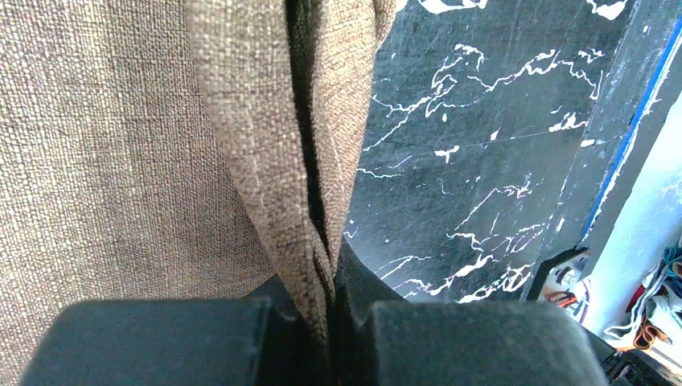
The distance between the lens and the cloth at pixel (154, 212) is 10.8 cm.
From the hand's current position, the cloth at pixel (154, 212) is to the left.
